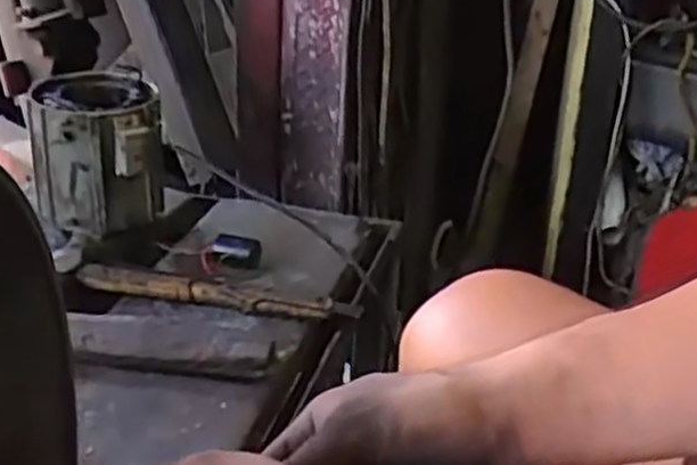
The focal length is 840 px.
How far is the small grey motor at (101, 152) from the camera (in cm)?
86.9
